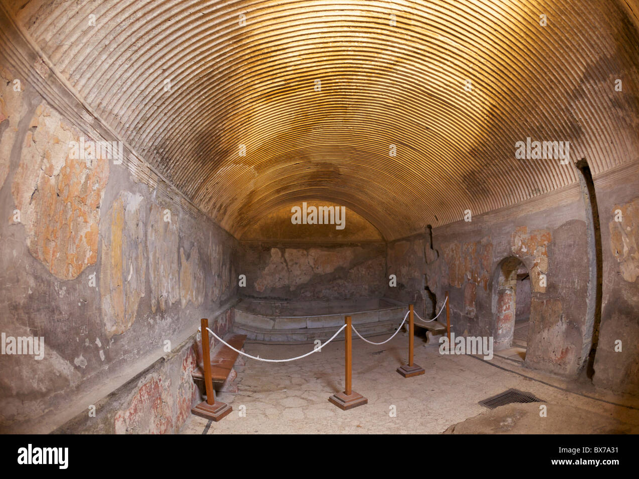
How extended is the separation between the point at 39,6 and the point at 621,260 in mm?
6934

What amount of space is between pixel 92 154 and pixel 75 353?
5.79 feet

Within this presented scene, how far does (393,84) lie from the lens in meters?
6.10

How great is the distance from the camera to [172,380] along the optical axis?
16.2ft

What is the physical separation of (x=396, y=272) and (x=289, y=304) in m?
4.17

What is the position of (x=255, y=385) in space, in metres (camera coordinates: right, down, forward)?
(-1.12, 2.57, 7.00)

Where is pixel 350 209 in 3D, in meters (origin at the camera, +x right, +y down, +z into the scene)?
(1.20, -1.18, 15.59)

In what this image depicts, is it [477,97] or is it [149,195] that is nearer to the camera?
[149,195]

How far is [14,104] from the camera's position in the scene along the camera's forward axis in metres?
2.70

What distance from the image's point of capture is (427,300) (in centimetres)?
1222

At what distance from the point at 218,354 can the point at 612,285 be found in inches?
247

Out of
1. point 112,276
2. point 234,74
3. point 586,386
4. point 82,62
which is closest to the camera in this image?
point 82,62

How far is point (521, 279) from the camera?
466 inches

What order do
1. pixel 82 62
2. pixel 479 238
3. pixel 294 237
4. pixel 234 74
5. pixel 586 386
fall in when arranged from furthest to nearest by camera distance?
pixel 294 237 > pixel 479 238 > pixel 586 386 > pixel 234 74 > pixel 82 62

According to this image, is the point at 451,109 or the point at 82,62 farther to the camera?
the point at 451,109

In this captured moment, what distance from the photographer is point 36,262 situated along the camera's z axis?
9.53ft

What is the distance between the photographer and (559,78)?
5.13 metres

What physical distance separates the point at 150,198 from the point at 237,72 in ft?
6.33

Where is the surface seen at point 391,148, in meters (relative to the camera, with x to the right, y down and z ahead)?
(1.55, -1.97, 8.58)

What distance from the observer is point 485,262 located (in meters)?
8.93

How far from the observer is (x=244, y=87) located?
532 cm

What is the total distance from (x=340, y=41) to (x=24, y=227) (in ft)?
13.0

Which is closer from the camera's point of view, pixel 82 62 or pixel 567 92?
pixel 82 62
